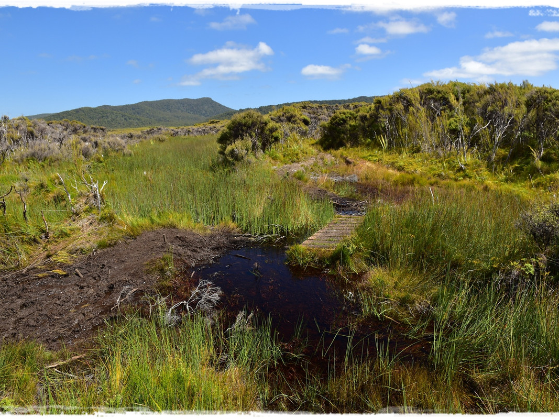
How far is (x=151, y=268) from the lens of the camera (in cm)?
473

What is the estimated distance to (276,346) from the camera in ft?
10.1

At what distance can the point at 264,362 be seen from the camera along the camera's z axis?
2882mm

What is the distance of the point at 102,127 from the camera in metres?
30.6

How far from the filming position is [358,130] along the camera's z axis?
60.6 feet

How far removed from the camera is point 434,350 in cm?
289

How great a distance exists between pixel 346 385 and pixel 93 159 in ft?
42.5

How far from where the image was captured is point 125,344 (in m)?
2.83

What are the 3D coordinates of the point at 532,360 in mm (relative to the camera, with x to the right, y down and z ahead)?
(2042, 1215, 2469)

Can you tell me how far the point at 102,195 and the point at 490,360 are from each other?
736cm

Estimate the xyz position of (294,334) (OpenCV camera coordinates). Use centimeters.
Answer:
(16, 136, 335)

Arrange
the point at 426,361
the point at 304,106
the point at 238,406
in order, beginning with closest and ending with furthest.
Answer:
the point at 238,406
the point at 426,361
the point at 304,106

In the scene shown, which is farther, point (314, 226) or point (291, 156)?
point (291, 156)

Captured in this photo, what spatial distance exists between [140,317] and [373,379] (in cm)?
249

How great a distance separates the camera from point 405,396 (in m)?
2.32

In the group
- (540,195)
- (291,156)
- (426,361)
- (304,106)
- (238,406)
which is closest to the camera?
(238,406)

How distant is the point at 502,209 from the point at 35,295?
23.6ft

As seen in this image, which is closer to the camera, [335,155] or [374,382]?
[374,382]

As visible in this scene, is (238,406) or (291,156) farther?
(291,156)

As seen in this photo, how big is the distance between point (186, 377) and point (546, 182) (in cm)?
1028

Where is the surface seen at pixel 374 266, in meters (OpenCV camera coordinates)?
(1.43, 0.85, 4.63)

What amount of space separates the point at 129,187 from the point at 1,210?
2.39 meters

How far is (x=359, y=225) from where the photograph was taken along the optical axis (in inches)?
229
